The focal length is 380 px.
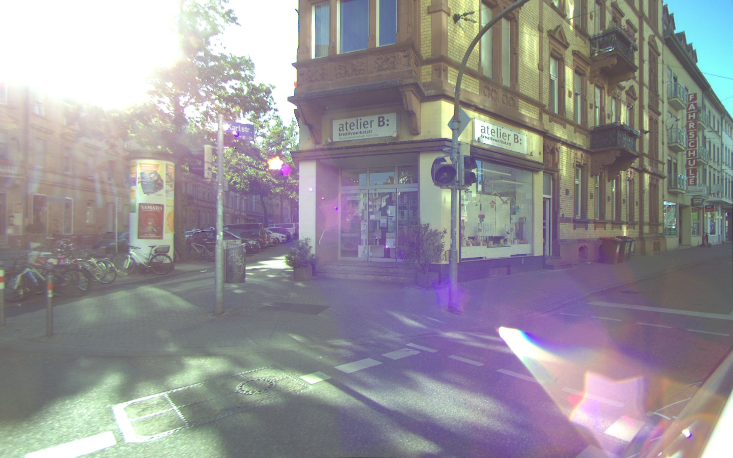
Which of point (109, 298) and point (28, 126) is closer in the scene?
point (109, 298)

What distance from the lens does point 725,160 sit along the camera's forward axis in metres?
38.2

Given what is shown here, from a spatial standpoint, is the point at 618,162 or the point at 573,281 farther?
the point at 618,162

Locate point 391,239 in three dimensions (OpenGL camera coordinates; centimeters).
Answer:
(87, -42, -1119)

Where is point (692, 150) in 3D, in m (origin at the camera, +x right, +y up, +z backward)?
(23.73, 5.13, -27.17)

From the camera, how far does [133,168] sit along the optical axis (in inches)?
520

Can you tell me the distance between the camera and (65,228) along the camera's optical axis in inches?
1175

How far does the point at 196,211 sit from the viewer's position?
57616mm

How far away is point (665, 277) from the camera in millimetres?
12616

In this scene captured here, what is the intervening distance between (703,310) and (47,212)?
3603 centimetres

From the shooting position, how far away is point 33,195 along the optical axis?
30938 millimetres

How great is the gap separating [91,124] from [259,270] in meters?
11.2

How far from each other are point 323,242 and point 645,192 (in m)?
19.3

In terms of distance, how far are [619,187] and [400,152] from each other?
1478cm

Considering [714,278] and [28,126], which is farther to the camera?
[28,126]

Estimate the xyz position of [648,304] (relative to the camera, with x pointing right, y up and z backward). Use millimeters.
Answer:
(6055, -1628, -7987)

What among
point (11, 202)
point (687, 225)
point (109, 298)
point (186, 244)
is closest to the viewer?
point (109, 298)

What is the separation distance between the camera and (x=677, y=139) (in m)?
24.5

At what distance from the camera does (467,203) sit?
441 inches

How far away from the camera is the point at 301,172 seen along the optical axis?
10785 millimetres

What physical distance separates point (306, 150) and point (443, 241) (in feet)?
14.5

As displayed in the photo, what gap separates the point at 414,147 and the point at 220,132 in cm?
460

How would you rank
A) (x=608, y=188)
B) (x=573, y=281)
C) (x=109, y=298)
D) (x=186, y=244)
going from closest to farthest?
(x=109, y=298)
(x=573, y=281)
(x=608, y=188)
(x=186, y=244)
